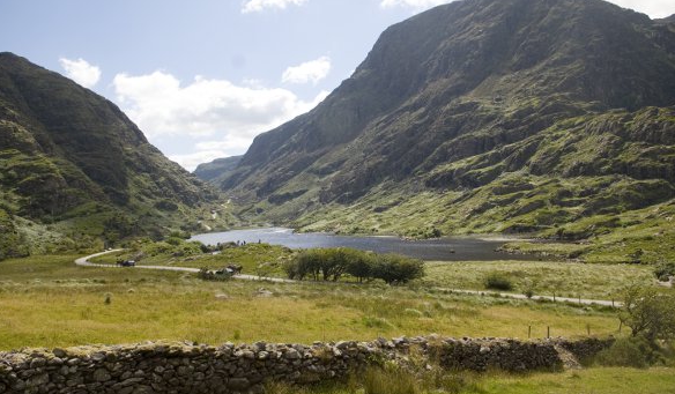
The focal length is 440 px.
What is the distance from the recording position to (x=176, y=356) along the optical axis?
50.0ft

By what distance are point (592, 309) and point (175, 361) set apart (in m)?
62.2

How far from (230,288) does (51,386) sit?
154 ft

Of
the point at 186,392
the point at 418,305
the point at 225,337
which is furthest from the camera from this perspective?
the point at 418,305

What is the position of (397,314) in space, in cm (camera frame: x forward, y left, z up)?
(3998, -547, -1084)

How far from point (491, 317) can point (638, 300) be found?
1306 cm

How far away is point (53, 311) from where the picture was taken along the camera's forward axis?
31.0 metres

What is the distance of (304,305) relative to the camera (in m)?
41.8

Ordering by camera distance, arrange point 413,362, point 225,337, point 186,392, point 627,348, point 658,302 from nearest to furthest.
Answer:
1. point 186,392
2. point 413,362
3. point 225,337
4. point 627,348
5. point 658,302

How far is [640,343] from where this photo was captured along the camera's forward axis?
3116 cm

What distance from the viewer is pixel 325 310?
39488 millimetres

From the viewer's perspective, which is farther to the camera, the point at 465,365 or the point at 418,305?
the point at 418,305

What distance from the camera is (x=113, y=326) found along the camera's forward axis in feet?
87.6

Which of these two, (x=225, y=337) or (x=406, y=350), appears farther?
(x=225, y=337)

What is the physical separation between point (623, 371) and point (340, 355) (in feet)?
62.5

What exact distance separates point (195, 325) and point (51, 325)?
819cm

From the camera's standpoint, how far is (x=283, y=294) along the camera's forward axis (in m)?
54.4

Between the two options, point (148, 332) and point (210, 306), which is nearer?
point (148, 332)

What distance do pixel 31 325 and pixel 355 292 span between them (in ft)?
147

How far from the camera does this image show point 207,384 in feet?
50.7

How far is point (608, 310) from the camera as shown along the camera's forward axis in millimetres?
60238

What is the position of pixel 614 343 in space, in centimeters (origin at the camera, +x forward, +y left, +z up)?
(3050, -1944, -1032)

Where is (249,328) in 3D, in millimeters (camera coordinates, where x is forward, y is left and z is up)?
(28188, 5708, -8525)
